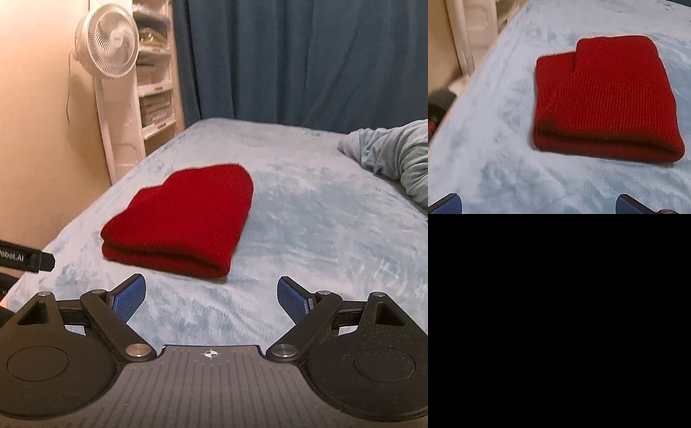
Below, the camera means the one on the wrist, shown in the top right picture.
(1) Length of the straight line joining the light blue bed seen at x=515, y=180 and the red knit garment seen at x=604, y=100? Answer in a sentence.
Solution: The light blue bed seen at x=515, y=180 and the red knit garment seen at x=604, y=100 sit about 18.4 cm from each other.
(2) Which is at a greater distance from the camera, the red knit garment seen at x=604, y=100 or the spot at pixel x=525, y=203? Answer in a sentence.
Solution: In terms of distance to the camera, between the red knit garment seen at x=604, y=100 and the spot at pixel x=525, y=203 the larger belongs to the red knit garment seen at x=604, y=100.
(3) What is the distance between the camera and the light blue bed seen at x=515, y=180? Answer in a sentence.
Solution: Seen from the camera, the light blue bed seen at x=515, y=180 lies at a depth of 32.2 cm.
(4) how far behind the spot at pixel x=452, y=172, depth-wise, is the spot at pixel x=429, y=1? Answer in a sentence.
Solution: Measured from the camera, the spot at pixel x=429, y=1 sits behind the spot at pixel x=452, y=172 by 54.8 cm.
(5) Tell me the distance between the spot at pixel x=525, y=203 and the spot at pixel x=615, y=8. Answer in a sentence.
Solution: The spot at pixel x=525, y=203 and the spot at pixel x=615, y=8 are 95.5 cm apart.
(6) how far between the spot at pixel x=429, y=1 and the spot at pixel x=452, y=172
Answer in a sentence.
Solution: Taking depth into account, the spot at pixel x=429, y=1 and the spot at pixel x=452, y=172 are 89.5 cm apart.
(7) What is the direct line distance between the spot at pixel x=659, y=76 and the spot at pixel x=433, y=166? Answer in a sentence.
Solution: In the real scene, the spot at pixel x=659, y=76 and the spot at pixel x=433, y=166 are separated by 42.6 cm, point to point.
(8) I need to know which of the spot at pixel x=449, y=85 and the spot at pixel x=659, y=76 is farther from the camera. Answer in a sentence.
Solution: When the spot at pixel x=449, y=85 and the spot at pixel x=659, y=76 are compared by camera distance, the farther is the spot at pixel x=449, y=85.
